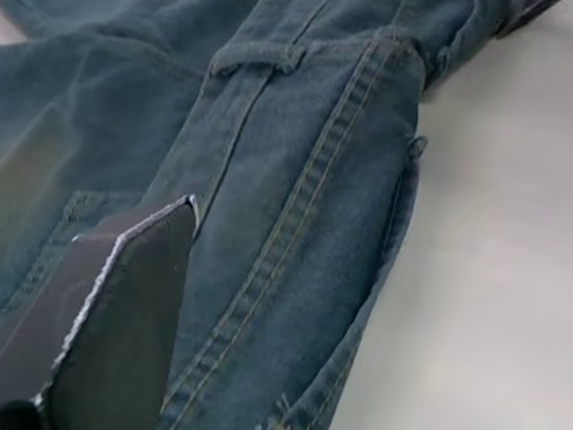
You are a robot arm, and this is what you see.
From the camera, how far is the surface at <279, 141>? 284 mm
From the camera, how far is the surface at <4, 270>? 298 mm
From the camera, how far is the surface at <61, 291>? 72 mm
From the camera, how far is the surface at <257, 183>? 276 mm
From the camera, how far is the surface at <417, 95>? 289 mm
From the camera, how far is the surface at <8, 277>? 294 mm
